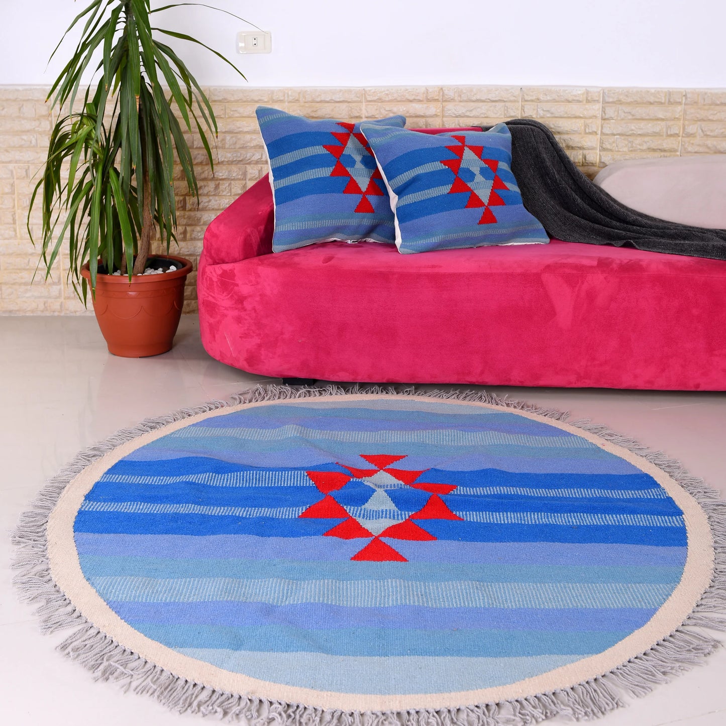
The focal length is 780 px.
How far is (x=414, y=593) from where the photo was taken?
1436 millimetres

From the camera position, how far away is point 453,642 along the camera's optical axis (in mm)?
1305

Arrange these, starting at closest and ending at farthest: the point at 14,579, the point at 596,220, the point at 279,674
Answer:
the point at 279,674 < the point at 14,579 < the point at 596,220

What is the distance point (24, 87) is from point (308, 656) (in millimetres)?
2684

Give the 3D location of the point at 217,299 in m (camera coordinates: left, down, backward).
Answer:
(0.46, -0.20, -2.44)

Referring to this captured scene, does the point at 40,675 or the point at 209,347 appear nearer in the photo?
the point at 40,675

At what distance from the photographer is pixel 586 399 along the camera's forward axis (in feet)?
8.03

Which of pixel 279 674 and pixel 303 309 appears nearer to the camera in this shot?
pixel 279 674

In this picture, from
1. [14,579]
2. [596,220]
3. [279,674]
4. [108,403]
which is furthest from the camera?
[596,220]

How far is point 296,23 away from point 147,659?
256cm

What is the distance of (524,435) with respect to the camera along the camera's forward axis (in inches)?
83.8

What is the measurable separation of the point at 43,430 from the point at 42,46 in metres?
1.71

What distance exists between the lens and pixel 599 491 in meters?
1.83

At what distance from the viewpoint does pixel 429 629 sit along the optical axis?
4.39ft

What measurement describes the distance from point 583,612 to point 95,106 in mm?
2224

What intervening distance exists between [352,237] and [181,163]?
30.4 inches

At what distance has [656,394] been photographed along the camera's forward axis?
2.50m

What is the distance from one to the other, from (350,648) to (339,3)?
2.57 meters

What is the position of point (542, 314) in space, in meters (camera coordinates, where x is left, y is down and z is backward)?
(-0.54, -0.15, -2.33)

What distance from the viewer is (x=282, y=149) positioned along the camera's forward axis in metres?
2.55

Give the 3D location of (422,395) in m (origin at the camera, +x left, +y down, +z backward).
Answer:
(-0.18, 0.10, -2.42)

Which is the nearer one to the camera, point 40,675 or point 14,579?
point 40,675

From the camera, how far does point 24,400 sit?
2381mm
